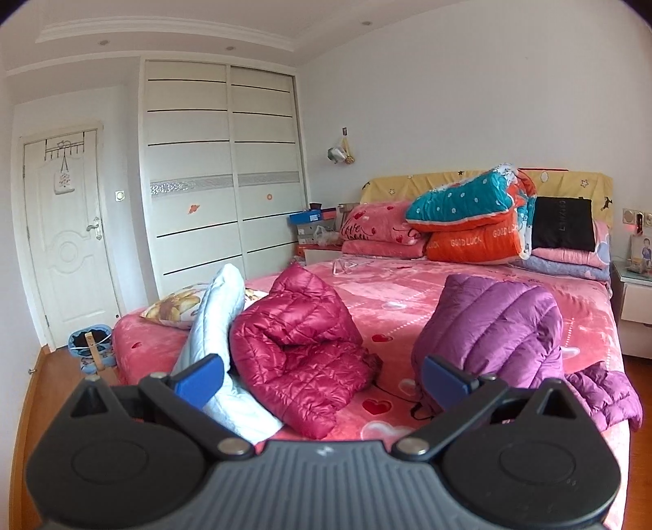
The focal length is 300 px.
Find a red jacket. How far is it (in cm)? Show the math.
Pixel: (300, 356)
Endpoints: (255, 302), (350, 400)
Span in pixels = √((350 − 255)² + (400 − 302)²) = 136 px
Real span ≈ 24.6 cm
Depth = focal length × real span / span in pixels = 300 × 24.6 / 136 = 54.3 cm
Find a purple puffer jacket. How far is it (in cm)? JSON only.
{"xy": [487, 326], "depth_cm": 39.6}
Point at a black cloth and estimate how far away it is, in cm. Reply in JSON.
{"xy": [562, 223], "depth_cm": 120.1}
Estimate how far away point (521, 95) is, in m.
1.362
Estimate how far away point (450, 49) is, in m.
1.553
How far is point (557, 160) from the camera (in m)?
1.360
